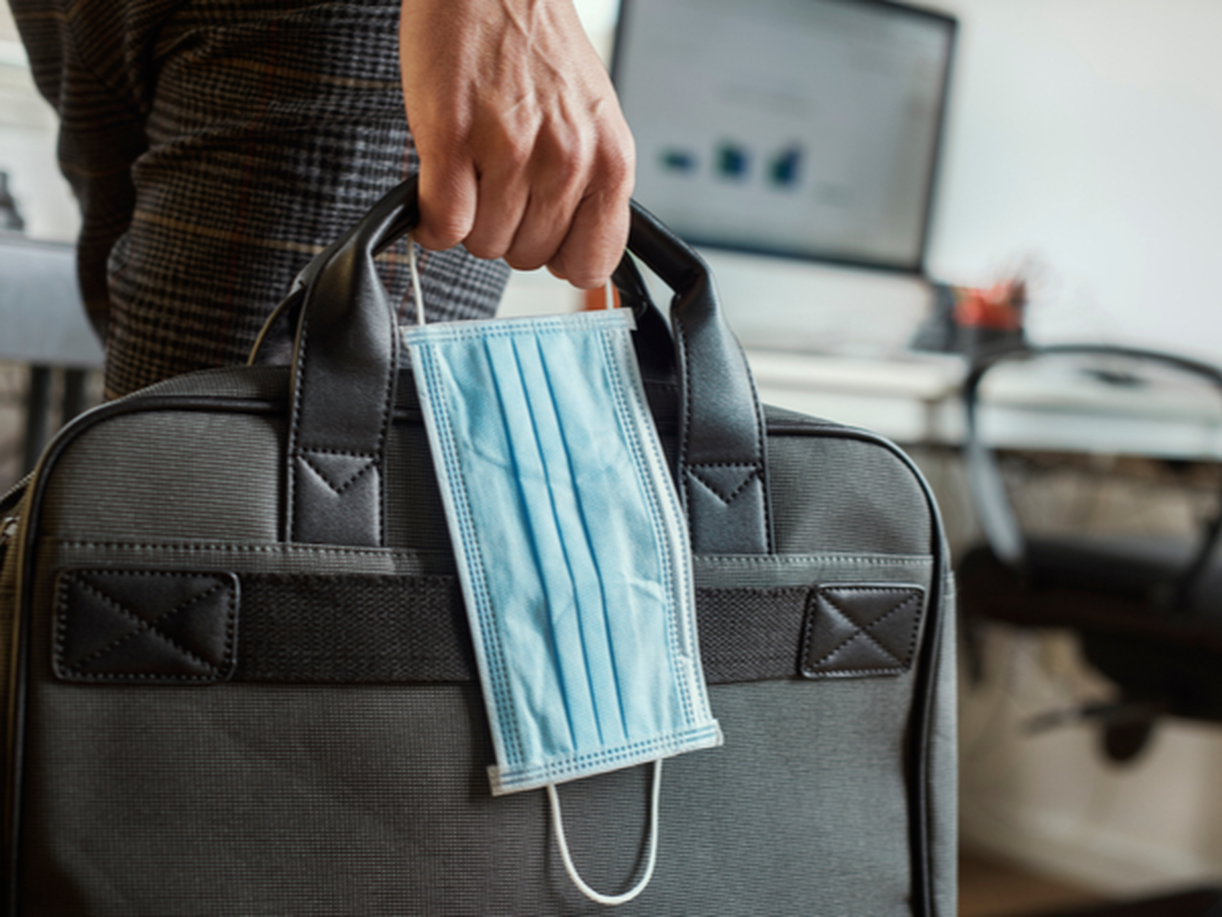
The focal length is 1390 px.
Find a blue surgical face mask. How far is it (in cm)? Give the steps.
Position in the image: (565, 545)
Endpoints: (516, 325), (620, 899)
Apparent span = sqrt((620 - 516)^2 + (899 - 325)^2) = 583 px
True span: about 23.3 cm
Depth = focal length * true span / apparent span = 1390 * 23.3 / 583 = 55.6 cm
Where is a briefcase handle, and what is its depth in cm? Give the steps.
Position in the image: (371, 373)
Endpoints: (294, 378), (758, 406)
Apparent span = sqrt((758 - 294)^2 + (406 - 378)^2) = 465 px
True span: about 17.7 cm
Depth = focal length * true span / apparent span = 1390 * 17.7 / 465 = 52.9 cm
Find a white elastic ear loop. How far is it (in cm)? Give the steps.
Position in the image: (650, 858)
Endpoints: (573, 883), (660, 759)
Apparent span = sqrt((660 - 573)^2 + (883 - 759)^2) = 151 px
True span: about 6.0 cm
Depth = focal length * true span / apparent span = 1390 * 6.0 / 151 = 55.2 cm
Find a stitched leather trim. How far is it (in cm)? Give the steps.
Position in the image: (145, 626)
Endpoints: (56, 628), (235, 626)
Apparent span = sqrt((235 - 56)^2 + (628 - 626)^2) = 179 px
True span: about 6.4 cm
Depth = focal length * true span / apparent span = 1390 * 6.4 / 179 = 49.7 cm
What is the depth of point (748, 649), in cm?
57.6
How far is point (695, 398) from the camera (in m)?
0.571
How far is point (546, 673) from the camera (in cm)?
53.9
